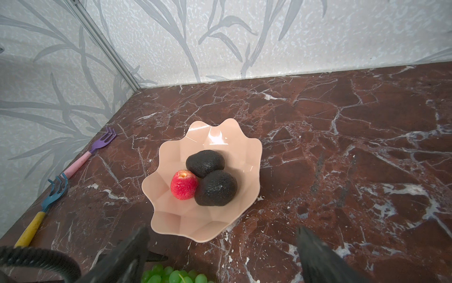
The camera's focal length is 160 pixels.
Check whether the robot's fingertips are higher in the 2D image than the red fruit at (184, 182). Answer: No.
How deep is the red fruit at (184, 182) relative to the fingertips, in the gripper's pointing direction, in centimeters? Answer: Approx. 18.6 centimeters.
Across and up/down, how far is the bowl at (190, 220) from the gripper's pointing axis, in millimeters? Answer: The in-plane displacement from the gripper axis to the bowl at (190, 220) amounts to 52 millimeters to the left and 166 millimeters down.
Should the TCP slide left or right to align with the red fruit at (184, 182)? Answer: Left, judging by the image.
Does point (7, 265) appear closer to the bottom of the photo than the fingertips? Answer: Yes.
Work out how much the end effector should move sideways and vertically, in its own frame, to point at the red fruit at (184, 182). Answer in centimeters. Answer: You'd move 6.7 centimeters to the left and 11.9 centimeters down.
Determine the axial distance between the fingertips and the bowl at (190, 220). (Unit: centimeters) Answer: That'd be 14.1 centimeters.
